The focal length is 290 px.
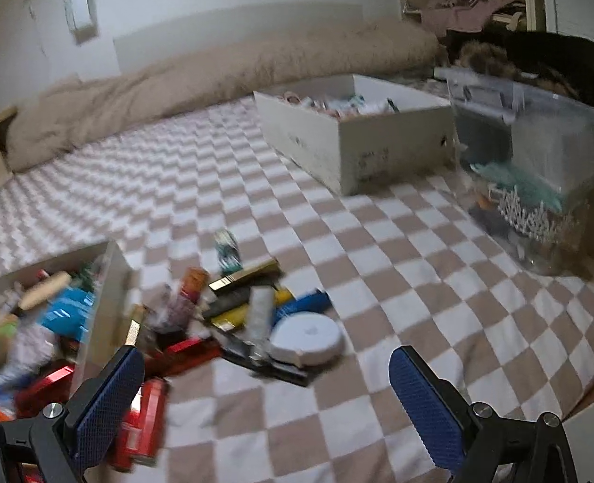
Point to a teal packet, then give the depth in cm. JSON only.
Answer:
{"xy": [227, 248], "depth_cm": 32.9}

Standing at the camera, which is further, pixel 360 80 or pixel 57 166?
pixel 57 166

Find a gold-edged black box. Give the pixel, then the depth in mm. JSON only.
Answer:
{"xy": [243, 272], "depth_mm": 285}

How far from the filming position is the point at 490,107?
0.828 feet

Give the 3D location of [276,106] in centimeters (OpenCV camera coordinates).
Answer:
(-3.1, -23.7, 47.2)

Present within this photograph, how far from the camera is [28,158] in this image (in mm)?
753

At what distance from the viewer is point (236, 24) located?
1013 millimetres

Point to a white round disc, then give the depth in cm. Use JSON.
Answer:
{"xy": [305, 338], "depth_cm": 21.3}

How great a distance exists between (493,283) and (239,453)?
0.28 meters

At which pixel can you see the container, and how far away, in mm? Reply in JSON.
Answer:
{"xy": [110, 288], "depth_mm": 262}

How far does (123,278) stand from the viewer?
305mm

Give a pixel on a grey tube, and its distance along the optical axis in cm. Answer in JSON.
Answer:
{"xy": [261, 312], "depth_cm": 24.1}

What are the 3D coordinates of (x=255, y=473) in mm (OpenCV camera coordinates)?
(-23, 151, 144)

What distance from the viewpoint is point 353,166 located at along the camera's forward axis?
0.39m

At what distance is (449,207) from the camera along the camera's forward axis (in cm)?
37.4

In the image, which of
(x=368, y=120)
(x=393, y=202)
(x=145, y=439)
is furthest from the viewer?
(x=393, y=202)

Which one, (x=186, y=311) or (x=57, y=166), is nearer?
(x=186, y=311)

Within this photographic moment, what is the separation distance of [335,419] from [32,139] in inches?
52.27

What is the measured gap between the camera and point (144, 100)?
87.7cm

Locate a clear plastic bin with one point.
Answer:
(548, 165)

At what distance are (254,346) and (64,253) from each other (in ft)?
0.95

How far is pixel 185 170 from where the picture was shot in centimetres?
54.3

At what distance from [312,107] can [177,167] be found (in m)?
0.30
